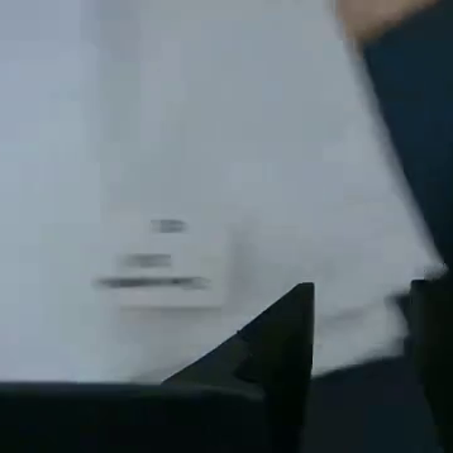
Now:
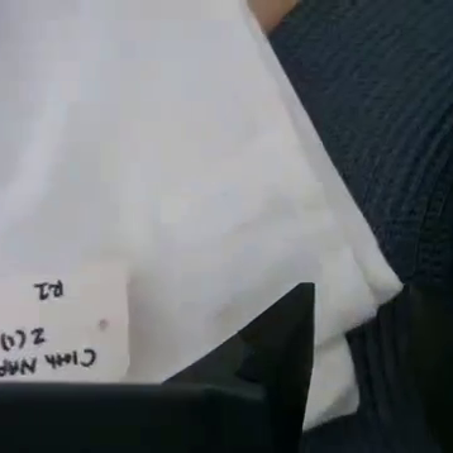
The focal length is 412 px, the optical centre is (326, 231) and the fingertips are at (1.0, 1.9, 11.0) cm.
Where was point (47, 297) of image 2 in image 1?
[166, 231]
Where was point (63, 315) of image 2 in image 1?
[179, 248]
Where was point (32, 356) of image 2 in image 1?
[154, 274]
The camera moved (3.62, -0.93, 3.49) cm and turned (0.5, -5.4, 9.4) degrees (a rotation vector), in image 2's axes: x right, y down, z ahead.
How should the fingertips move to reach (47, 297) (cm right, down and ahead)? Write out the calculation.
Same point in image 1: (166, 231)
Lens distortion: small
Without the rotation = (166, 231) rotated by (-0.5, 5.4, -9.4) degrees = (211, 257)
Shift in x = 211 - 47 = 164 px
Pixels from centre = 211 - 326 = -115 px
Depth = (focal length * move right - pixels from centre * move ahead) / shift = (412 * 3.62 - (-115) * 3.49) / 164 = (1491.44 - (-401.35)) / 164 = 1892.79 / 164 = 11.5 cm
Right of the camera = (x - centre x) * depth / focal length = (47 - 326) * 11.5 / 412 = -7.8 cm
Down from the camera = (y - centre y) * depth / focal length = (297 - 231) * 11.5 / 412 = 1.8 cm
Offset = (right, down, depth) - fingertips = (-7.8, 1.8, 11.5) - (1.0, 1.9, 11.0) = (-8.8, -0.1, 0.5) cm
Would the fingertips close on that exact spot? no
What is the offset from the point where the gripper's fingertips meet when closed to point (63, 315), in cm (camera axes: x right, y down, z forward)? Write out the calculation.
Same point in image 1: (179, 248)
Lens distortion: small
Without the rotation = (179, 248) rotated by (-0.5, 5.4, -9.4) degrees = (226, 271)
Shift in x = 226 - 63 = 163 px
Pixels from centre = 226 - 326 = -100 px
Depth = (focal length * move right - pixels from centre * move ahead) / shift = (412 * 3.62 - (-100) * 3.49) / 163 = (1491.44 - (-349)) / 163 = 1840.44 / 163 = 11.3 cm
Right of the camera = (x - centre x) * depth / focal length = (63 - 326) * 11.3 / 412 = -7.2 cm
Down from the camera = (y - centre y) * depth / focal length = (315 - 231) * 11.3 / 412 = 2.3 cm
Offset = (right, down, depth) - fingertips = (-7.2, 2.3, 11.3) - (1.0, 1.9, 11.0) = (-8.2, 0.4, 0.3) cm
Would the fingertips close on that exact spot? no
